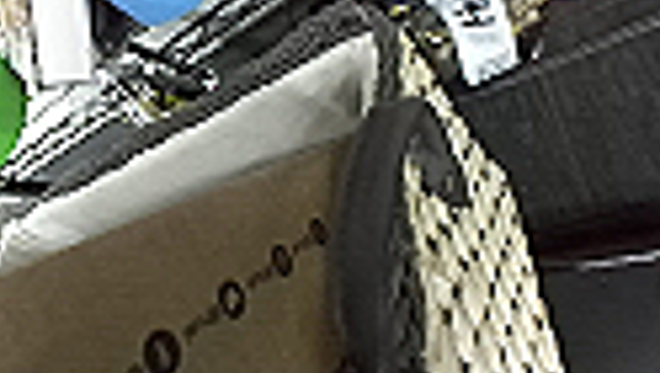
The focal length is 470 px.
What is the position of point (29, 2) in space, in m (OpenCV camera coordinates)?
(-0.230, -0.141, 0.336)

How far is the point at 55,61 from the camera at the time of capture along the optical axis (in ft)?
1.120

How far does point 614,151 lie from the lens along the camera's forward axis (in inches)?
26.63

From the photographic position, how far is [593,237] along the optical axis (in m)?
0.684

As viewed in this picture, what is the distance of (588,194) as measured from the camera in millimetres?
691

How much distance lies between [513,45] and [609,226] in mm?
311

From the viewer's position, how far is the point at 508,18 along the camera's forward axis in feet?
1.658

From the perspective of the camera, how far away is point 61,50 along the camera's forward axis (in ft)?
1.125

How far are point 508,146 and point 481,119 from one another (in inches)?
2.49

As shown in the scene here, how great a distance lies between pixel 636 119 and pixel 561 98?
10.0 centimetres

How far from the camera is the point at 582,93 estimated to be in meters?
0.705

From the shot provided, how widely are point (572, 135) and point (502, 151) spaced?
0.327 ft

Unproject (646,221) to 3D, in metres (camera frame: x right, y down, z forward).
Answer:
(0.424, 0.046, 0.651)

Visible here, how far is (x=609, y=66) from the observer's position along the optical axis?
688 millimetres

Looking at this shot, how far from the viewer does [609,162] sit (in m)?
0.680

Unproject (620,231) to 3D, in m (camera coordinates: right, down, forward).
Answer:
(0.400, 0.062, 0.668)
